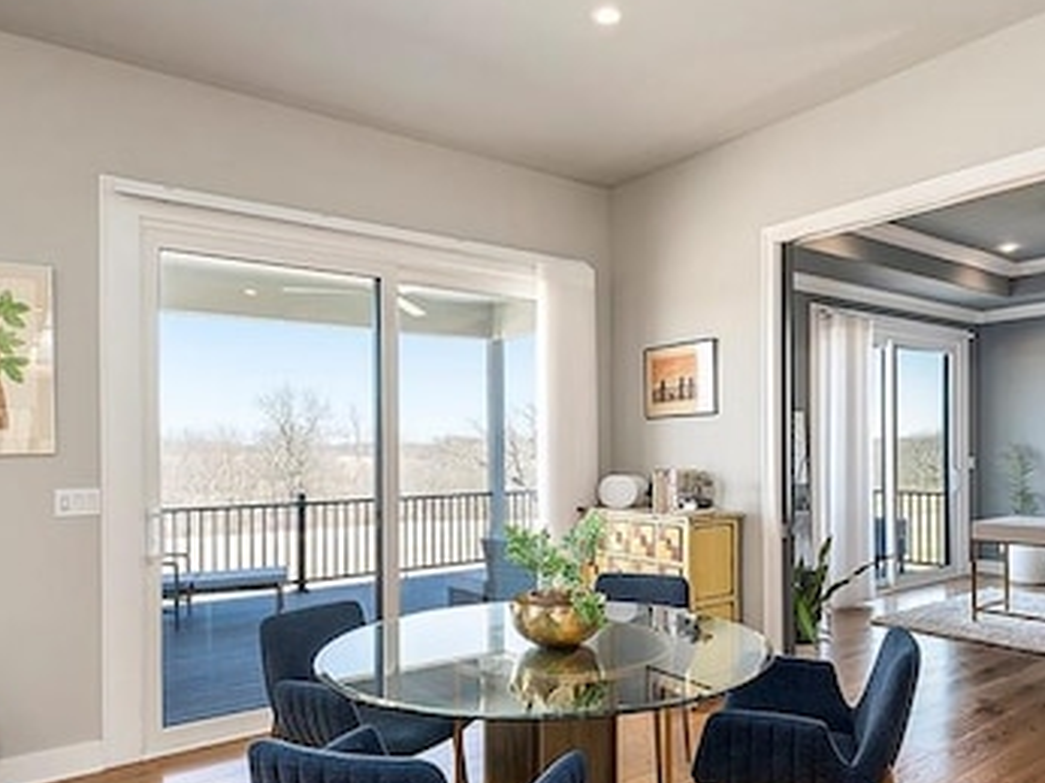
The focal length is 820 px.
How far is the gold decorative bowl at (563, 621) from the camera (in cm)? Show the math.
Endpoints: (512, 621), (605, 621)
True size ≈ 27.2 cm
Apparent size = 605 - 512 = 93 px
Depth = focal length · true size / apparent size = 820 · 27.2 / 93 = 239.8 cm
